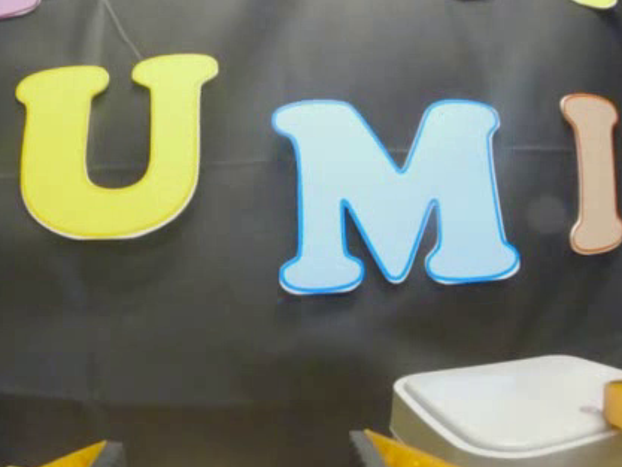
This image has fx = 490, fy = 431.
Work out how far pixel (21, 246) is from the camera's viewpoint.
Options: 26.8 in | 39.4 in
26.8 in
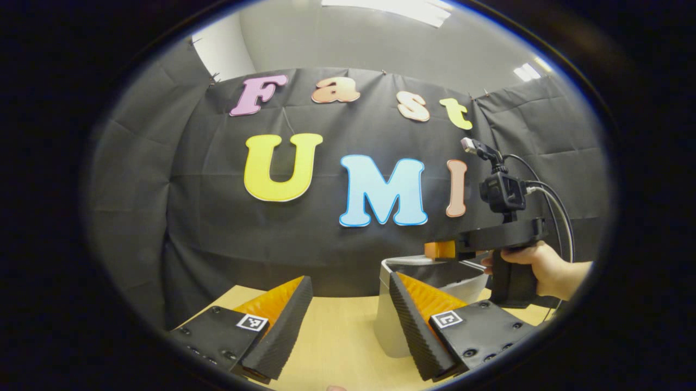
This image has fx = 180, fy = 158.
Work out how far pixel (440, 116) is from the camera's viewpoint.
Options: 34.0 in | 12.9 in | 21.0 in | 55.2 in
34.0 in
